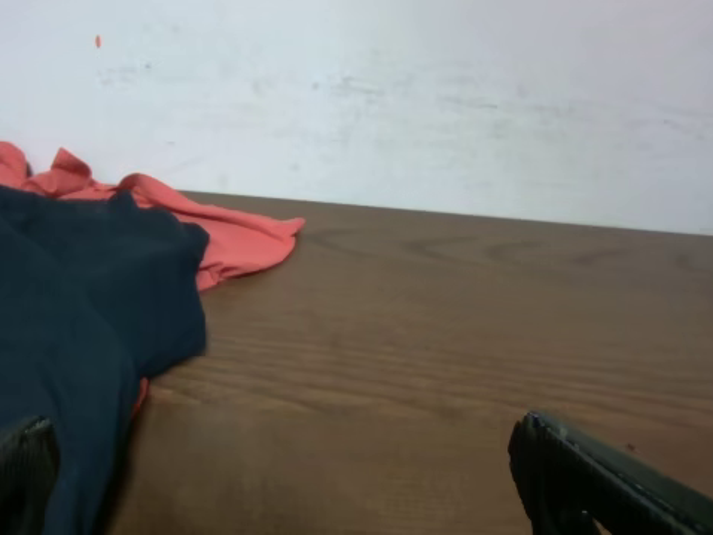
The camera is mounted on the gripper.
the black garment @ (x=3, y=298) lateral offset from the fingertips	Left 0.167 meters
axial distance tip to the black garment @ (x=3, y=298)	0.175 meters
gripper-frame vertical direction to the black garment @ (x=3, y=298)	Down
